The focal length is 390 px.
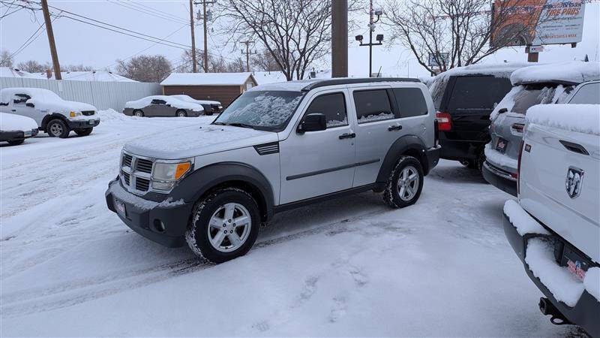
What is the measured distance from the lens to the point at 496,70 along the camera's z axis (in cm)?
698

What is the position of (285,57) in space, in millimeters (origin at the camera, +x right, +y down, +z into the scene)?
(-599, -4560, 15852)

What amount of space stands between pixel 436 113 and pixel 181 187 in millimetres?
5284

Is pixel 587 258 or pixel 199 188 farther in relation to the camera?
pixel 199 188

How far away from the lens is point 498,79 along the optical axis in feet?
22.9

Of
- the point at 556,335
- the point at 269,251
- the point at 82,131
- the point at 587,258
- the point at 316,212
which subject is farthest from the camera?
the point at 82,131

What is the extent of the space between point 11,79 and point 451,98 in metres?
22.8

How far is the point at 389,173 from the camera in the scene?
5379mm

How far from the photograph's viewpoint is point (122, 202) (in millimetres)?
3891

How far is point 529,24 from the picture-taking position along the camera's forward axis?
15.0 metres

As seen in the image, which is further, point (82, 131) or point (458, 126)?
point (82, 131)

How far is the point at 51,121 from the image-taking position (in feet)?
46.0

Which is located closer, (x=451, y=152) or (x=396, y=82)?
(x=396, y=82)

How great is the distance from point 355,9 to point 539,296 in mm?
15331

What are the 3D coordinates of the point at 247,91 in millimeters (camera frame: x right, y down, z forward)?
(-743, -1106, 5516)

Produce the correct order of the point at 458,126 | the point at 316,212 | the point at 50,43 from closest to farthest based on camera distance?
the point at 316,212
the point at 458,126
the point at 50,43

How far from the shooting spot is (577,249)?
2047mm

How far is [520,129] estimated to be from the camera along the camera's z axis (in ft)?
16.0

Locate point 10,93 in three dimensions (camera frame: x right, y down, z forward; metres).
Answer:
(-10.79, -2.81, 14.41)

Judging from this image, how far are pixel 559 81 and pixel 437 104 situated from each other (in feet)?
9.21

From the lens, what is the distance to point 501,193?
6465 millimetres

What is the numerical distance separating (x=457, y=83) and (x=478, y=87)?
0.36m

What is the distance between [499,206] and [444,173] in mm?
2354
